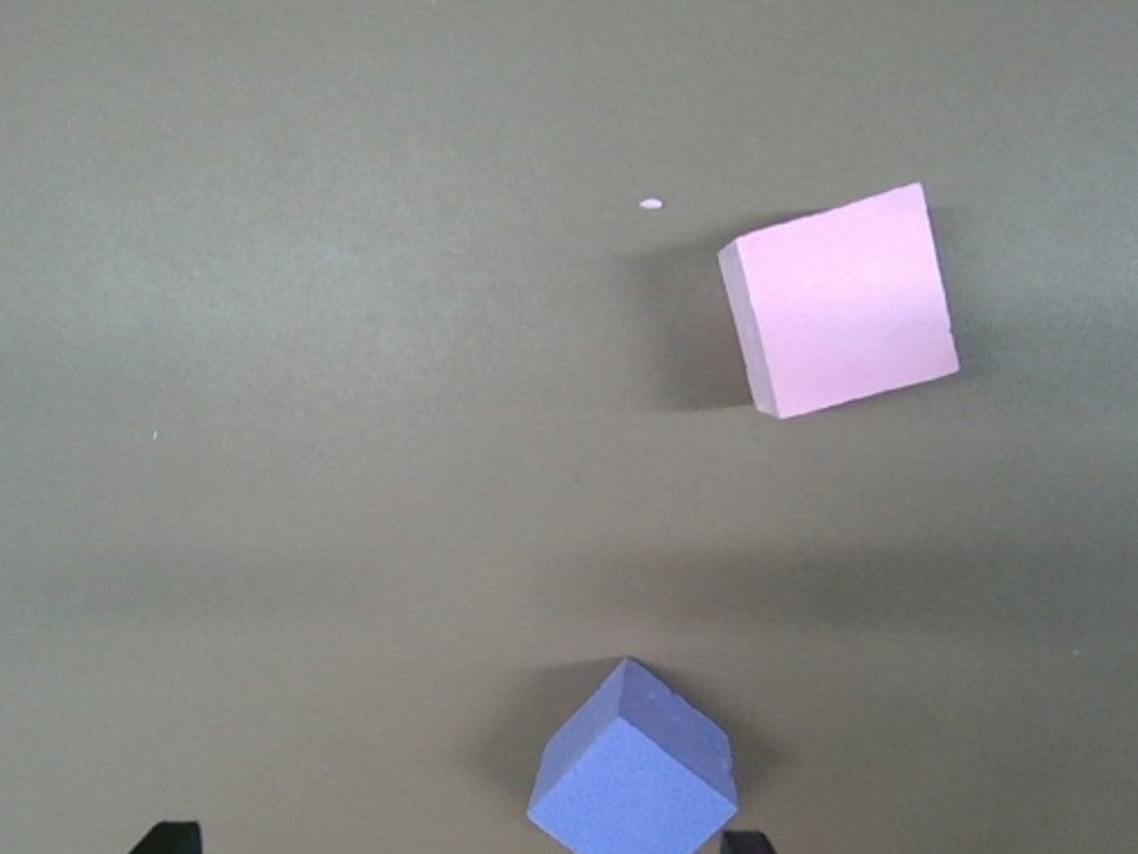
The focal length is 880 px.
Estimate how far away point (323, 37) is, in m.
0.341
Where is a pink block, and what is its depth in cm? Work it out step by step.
Pixel: (839, 309)
Endpoints: (818, 215), (863, 395)
Apparent size = √((863 - 818)² + (395 - 215)²) = 186 px
Physical size ≈ 6.0 cm
Depth = focal length · physical size / apparent size = 880 · 6.0 / 186 = 28.4 cm
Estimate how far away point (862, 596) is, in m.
0.369
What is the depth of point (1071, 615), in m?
0.360
